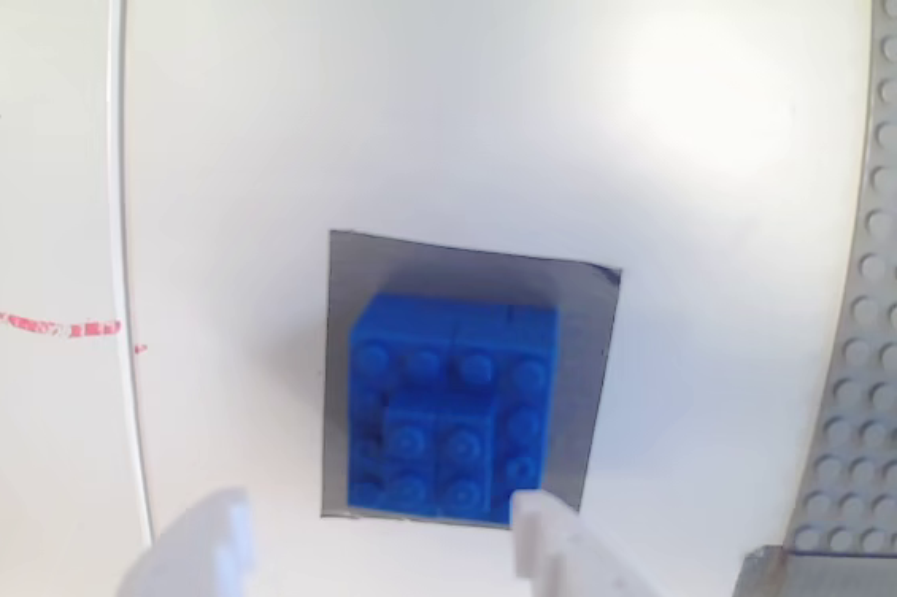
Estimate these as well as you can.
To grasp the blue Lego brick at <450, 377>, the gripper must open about 32 millimeters.
